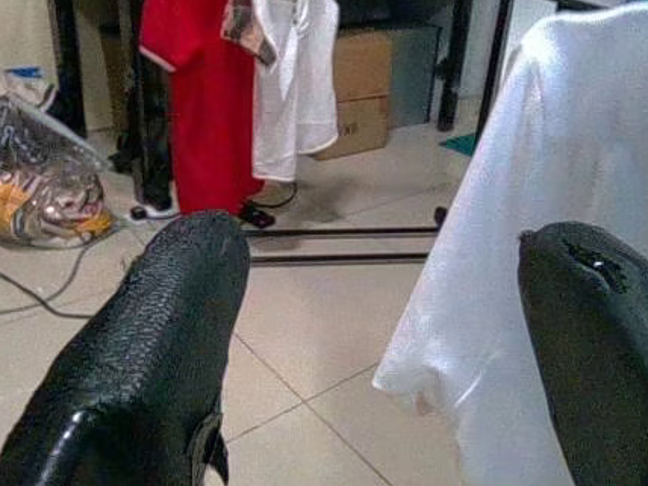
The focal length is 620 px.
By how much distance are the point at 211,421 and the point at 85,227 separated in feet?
5.231

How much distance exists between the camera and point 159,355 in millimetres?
65

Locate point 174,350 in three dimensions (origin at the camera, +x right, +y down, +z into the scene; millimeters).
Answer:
(-16, 11, 67)

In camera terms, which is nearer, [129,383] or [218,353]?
[129,383]

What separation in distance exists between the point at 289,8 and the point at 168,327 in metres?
1.305

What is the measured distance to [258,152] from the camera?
1.383 meters

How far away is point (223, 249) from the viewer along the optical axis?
87mm

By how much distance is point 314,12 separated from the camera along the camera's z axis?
4.402ft

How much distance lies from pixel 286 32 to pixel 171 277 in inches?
50.84

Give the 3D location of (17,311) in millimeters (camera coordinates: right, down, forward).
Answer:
(-648, 143, 1325)

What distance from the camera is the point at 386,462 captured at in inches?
40.80

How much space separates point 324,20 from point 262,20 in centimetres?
22.5

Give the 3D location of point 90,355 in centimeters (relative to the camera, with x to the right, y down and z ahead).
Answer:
(-2.4, 1.1, 6.4)

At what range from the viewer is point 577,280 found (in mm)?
82

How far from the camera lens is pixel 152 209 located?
169.4cm

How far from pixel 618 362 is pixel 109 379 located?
5.4 cm

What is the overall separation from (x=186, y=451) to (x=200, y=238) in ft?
0.102

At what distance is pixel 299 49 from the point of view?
1.348 m

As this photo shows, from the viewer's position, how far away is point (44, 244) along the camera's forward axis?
154.6 centimetres
